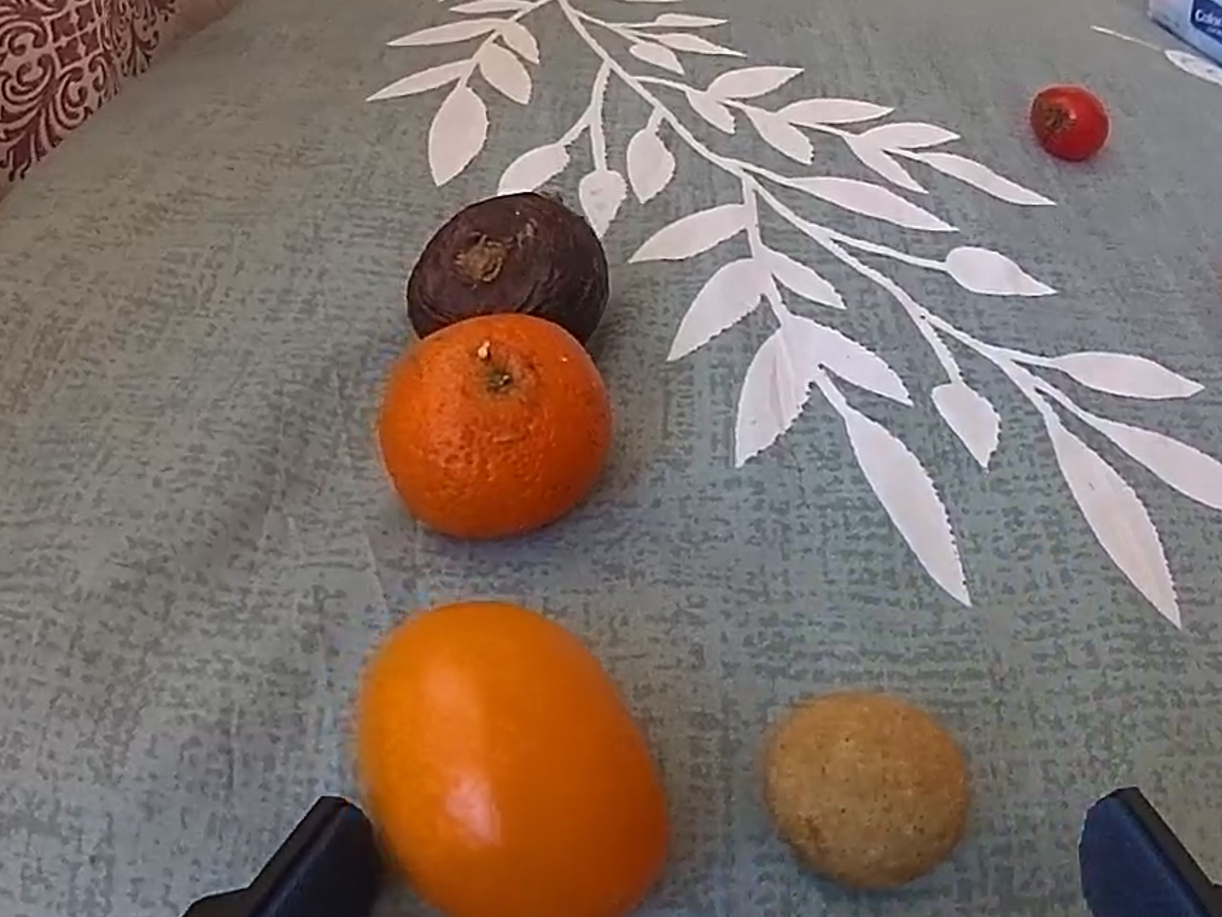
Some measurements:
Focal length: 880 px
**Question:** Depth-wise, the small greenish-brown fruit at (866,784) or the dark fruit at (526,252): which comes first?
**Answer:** The small greenish-brown fruit

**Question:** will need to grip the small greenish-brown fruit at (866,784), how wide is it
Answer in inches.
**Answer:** Roughly 1.0 inches

